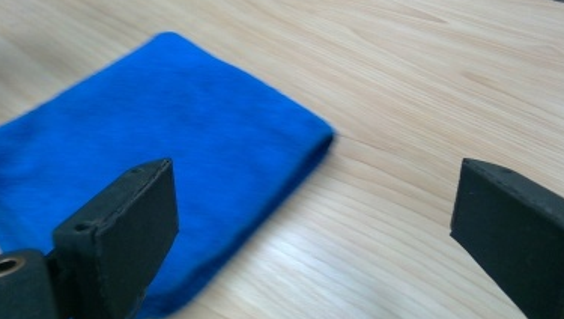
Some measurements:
Operator: distance from camera to the surface at (x=460, y=253) (inches)? Just the number.
Robot: 6.0
Operator: Is the surface at (x=127, y=74) located more distant from the camera compared to the surface at (x=370, y=66)?
Robot: no
Operator: Say the depth of the surface at (x=370, y=229). Report lengths in inches. Just the number.
Robot: 6.4
Operator: what is distance between the surface at (x=560, y=140) and the surface at (x=460, y=253)
Report lengths in inches. Just the number.
Robot: 3.9
Operator: From this vantage point, how far off is the surface at (x=560, y=140) (inches)? Just the number.
Robot: 7.3
Operator: I'd like the distance from the camera to the surface at (x=355, y=172). Report lengths in inches. Just the number.
Robot: 7.2
Operator: Between the surface at (x=127, y=74) and the surface at (x=370, y=229), what's the distance (inches)? Just the number.
Robot: 6.7
Operator: How far off is the surface at (x=89, y=166) from whoever took this picture (inches)? Just the number.
Robot: 6.9
